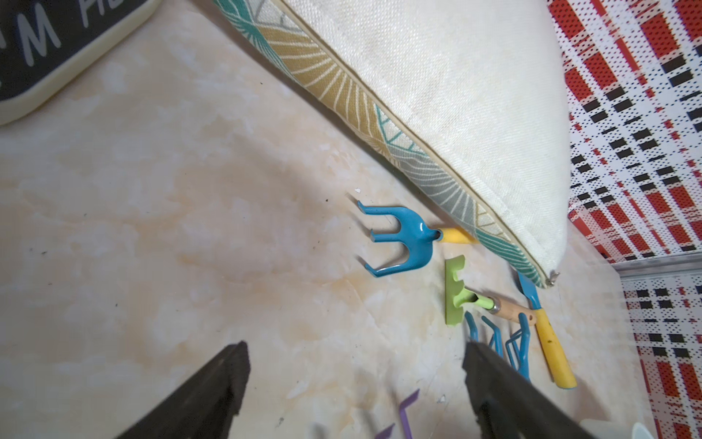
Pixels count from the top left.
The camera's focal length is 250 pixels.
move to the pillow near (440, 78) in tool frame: Right: 2 inches, up: 4 inches, forward: 5 inches.
